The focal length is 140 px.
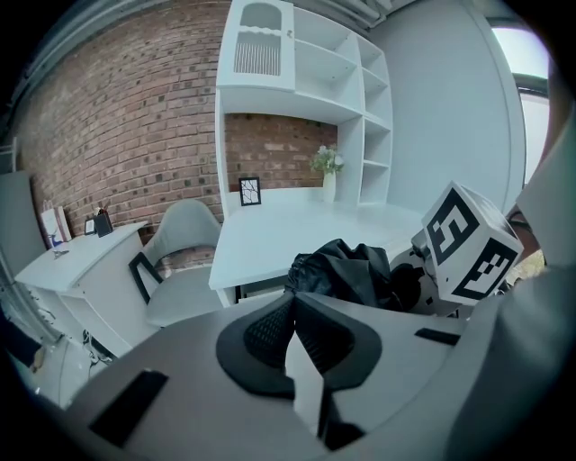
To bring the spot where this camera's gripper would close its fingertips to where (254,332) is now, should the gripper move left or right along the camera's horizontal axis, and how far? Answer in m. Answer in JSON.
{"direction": "left", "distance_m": 0.026}

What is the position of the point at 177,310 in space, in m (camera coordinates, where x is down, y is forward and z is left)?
(0.352, 0.425, 0.473)

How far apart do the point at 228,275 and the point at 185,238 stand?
657mm

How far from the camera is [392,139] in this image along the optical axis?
0.679 meters

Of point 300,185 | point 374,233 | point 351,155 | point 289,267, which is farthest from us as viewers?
point 300,185

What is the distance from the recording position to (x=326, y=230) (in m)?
0.401

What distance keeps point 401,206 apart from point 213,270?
1084 mm

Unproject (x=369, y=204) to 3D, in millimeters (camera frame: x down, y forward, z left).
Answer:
(-140, 762, -495)

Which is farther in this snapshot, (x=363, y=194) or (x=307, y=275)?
(x=363, y=194)

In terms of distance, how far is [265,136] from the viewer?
695mm

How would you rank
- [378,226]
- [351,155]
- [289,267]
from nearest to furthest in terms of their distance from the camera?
[289,267], [378,226], [351,155]

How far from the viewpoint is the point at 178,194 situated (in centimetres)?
63.4

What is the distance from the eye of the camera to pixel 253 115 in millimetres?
623

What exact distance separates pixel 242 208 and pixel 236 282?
1.685 ft

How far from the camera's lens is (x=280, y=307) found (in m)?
0.080

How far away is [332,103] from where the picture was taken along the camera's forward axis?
47.4 cm

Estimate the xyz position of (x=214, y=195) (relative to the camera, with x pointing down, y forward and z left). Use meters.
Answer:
(-0.183, 0.715, 0.430)

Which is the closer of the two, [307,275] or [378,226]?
[307,275]

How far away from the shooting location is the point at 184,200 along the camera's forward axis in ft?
2.131

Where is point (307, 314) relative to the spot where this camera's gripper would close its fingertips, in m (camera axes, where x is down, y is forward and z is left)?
(0.006, -0.028, -0.004)

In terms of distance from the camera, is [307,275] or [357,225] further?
[357,225]

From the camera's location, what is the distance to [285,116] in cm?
68.2

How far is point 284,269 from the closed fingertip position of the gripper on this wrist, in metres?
0.132

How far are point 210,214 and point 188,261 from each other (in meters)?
0.402

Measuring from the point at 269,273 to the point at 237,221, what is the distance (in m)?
0.311

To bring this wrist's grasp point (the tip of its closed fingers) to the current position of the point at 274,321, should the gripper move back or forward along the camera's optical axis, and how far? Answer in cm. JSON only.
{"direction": "back", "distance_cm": 3.6}

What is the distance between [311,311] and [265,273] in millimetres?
161
